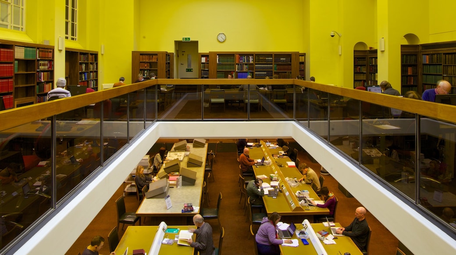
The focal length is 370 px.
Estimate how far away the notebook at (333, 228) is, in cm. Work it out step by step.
Endpoints: (331, 217), (335, 236)
Real span: about 32.0 cm
Span in the image = sqrt((335 - 331)^2 + (236 - 217)^2) = 19 px
Distance from the camera = focal length * real span / span in the image = 370 * 32.0 / 19 = 623.2 cm
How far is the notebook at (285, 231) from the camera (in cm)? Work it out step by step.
Endpoints: (277, 229), (295, 229)
Real span: about 30.4 cm
Span in the image = 295 - 277 = 18 px
Distance from the camera = focal length * real span / span in the image = 370 * 30.4 / 18 = 624.9 cm
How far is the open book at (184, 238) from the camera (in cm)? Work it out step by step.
Endpoints: (178, 235), (192, 235)
Real span: about 22.9 cm
Span in the image = 192 - 178 = 14 px
Distance from the camera = focal length * real span / span in the image = 370 * 22.9 / 14 = 605.2 cm
